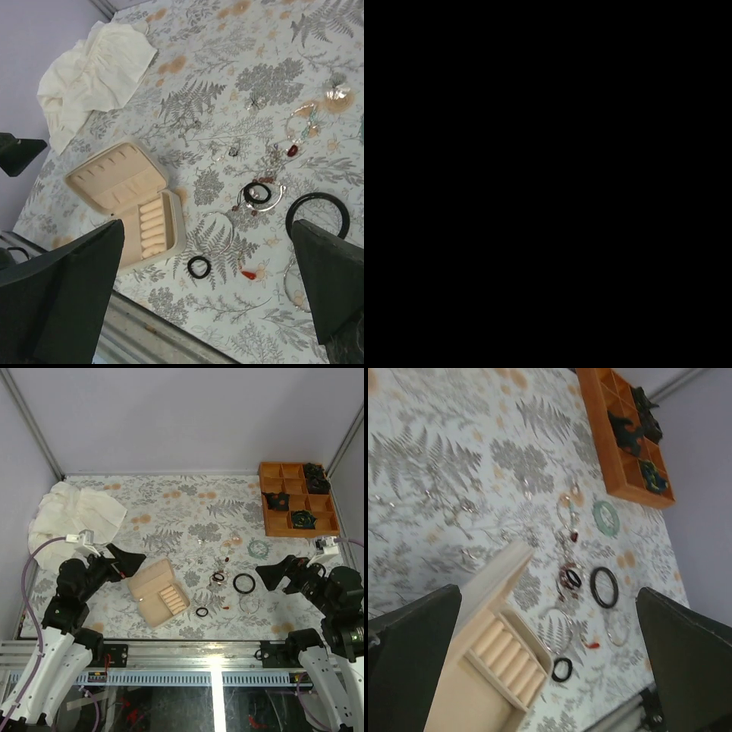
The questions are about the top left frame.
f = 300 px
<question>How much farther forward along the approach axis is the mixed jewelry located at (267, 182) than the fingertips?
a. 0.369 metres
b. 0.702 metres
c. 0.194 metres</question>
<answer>c</answer>
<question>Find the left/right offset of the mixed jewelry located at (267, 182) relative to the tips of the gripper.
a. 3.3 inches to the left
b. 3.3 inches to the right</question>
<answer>b</answer>
